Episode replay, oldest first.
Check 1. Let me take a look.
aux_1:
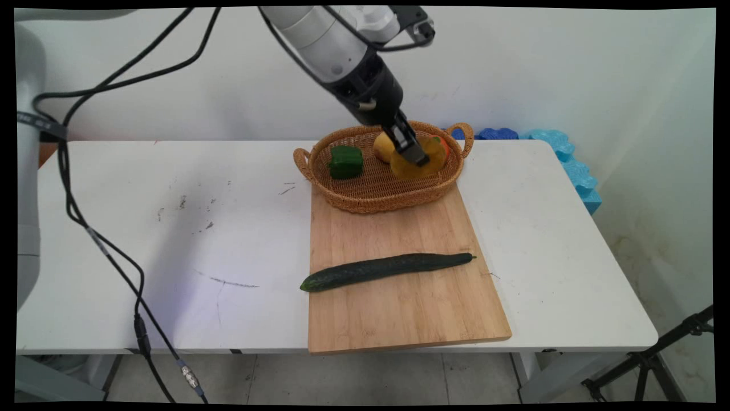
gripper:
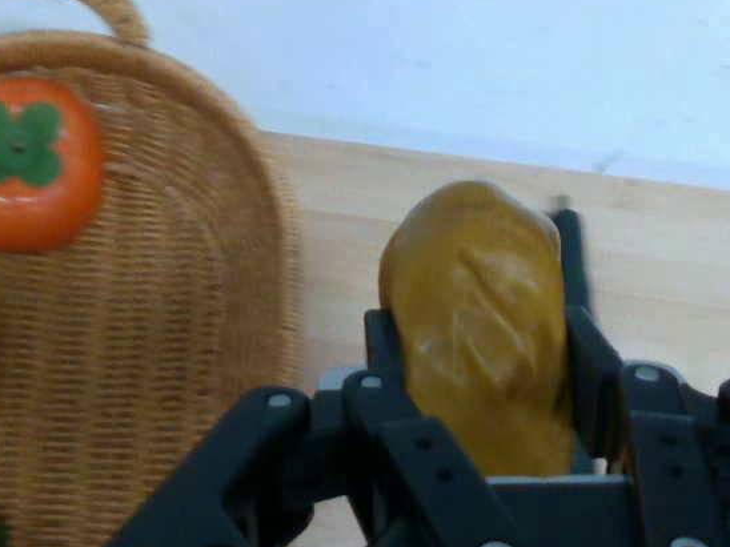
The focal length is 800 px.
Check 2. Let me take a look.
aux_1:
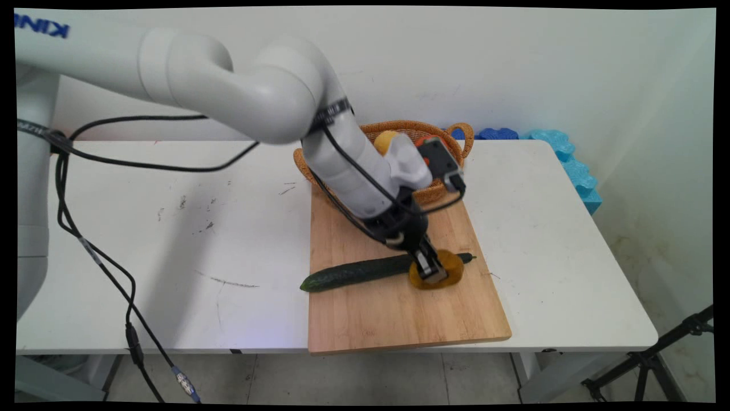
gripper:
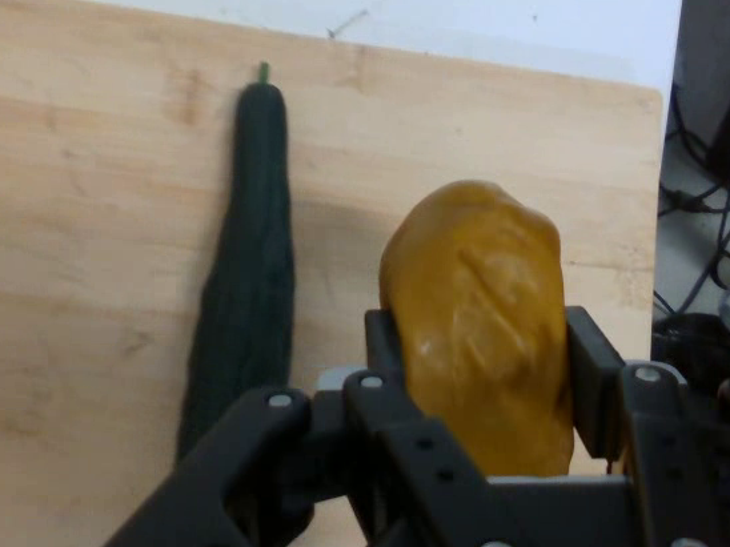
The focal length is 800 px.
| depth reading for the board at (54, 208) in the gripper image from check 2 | 29.5 cm |
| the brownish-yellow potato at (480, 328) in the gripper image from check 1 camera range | 17.6 cm |
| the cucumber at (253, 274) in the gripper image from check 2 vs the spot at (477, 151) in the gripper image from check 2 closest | the cucumber at (253, 274) in the gripper image from check 2 |
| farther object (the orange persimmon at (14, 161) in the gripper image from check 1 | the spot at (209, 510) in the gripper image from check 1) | the orange persimmon at (14, 161) in the gripper image from check 1 |
